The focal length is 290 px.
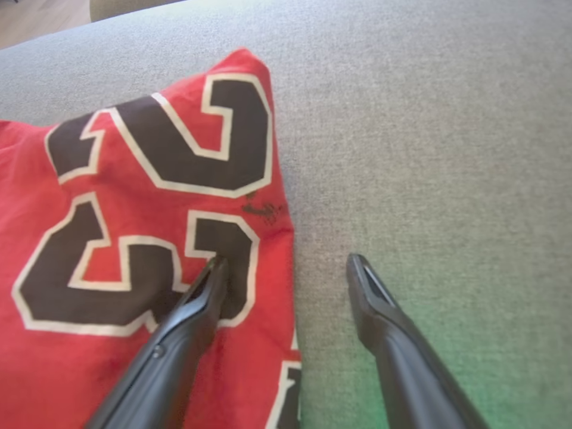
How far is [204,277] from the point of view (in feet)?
0.30

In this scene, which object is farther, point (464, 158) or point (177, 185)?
point (464, 158)

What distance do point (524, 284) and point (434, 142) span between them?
0.235ft

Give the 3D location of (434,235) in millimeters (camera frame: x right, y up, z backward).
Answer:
(62, -9, -123)

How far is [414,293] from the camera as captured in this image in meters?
0.11

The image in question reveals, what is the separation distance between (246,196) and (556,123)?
0.15 m

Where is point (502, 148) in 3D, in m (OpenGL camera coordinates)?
(0.101, 0.031, -0.137)

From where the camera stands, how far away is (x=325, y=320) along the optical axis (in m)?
0.11

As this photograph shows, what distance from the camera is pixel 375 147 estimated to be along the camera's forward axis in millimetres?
147

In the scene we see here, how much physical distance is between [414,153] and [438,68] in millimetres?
56

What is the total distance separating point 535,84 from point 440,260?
0.11 m

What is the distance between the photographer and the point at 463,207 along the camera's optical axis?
127mm

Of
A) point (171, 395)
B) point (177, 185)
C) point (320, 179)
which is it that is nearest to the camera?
point (171, 395)

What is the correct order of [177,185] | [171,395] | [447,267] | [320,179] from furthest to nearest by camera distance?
[320,179] → [447,267] → [177,185] → [171,395]

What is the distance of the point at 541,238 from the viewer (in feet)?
0.38

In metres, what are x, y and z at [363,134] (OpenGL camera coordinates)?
(0.040, 0.040, -0.151)

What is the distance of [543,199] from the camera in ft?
0.41

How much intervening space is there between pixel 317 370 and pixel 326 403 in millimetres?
11

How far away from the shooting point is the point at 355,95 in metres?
0.16

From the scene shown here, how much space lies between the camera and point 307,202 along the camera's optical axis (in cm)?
13.8

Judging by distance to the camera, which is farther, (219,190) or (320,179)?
(320,179)

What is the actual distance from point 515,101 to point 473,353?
0.12 meters

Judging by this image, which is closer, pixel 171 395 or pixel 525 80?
pixel 171 395
